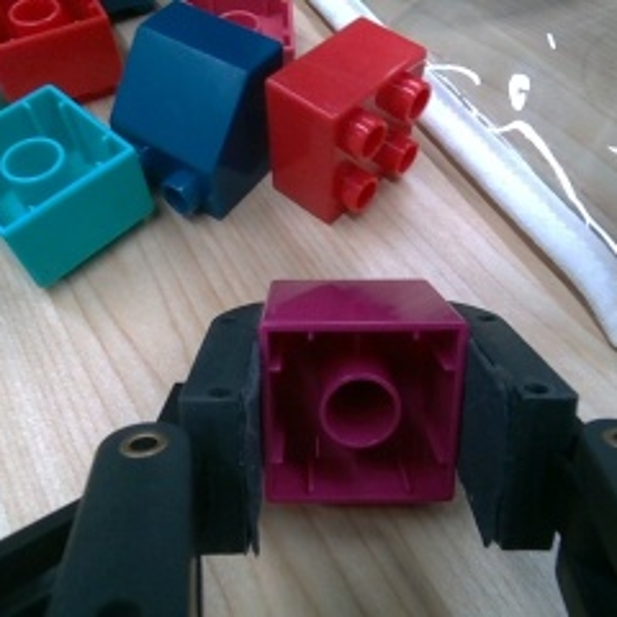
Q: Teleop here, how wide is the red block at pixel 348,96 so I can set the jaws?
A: 4.4 cm
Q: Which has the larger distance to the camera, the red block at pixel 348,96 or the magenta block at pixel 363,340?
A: the red block
